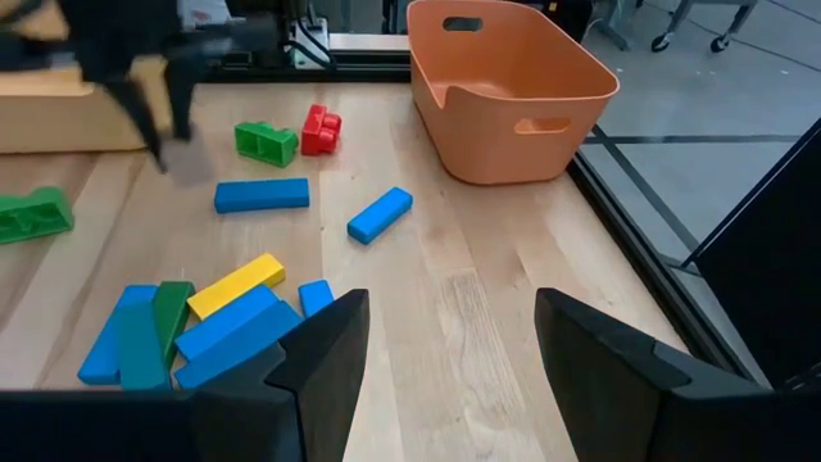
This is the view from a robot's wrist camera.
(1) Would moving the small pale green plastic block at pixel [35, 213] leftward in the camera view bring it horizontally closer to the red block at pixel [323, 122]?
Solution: no
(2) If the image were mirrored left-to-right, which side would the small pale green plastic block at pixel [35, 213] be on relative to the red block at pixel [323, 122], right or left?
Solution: right
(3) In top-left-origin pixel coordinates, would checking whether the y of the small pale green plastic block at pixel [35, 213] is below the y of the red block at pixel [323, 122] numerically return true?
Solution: no
